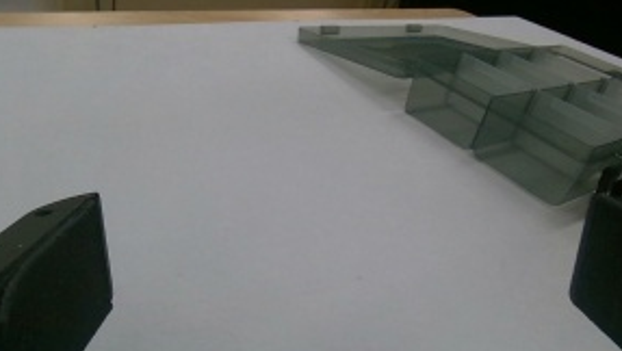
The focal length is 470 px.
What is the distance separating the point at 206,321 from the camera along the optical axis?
164 mm

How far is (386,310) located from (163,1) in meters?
1.567

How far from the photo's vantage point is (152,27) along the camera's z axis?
40.1cm

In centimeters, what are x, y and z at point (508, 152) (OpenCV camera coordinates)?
(11.8, -1.3, 28.9)

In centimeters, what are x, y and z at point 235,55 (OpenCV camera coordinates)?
(-6.1, -9.6, 38.2)

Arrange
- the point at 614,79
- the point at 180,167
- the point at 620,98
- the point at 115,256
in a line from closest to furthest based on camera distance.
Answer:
the point at 115,256 < the point at 180,167 < the point at 620,98 < the point at 614,79

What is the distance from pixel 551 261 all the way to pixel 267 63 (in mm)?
249

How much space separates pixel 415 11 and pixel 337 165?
0.521 metres

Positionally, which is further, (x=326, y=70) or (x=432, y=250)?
(x=326, y=70)

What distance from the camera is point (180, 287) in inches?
6.87

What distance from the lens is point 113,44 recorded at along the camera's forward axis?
0.353m

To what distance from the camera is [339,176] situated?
261mm

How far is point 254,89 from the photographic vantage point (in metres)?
0.334

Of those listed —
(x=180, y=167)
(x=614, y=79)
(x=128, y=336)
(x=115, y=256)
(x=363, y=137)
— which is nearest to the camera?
(x=128, y=336)

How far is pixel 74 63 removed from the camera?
316 mm

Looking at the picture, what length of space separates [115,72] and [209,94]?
6.5cm

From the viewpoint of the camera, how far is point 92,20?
0.449 meters

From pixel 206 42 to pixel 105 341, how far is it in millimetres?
296

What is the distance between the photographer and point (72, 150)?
9.22 inches

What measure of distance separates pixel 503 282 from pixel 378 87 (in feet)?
0.682

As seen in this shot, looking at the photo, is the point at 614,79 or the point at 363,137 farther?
the point at 614,79

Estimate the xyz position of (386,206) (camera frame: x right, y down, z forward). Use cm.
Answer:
(3.9, 1.6, 24.4)
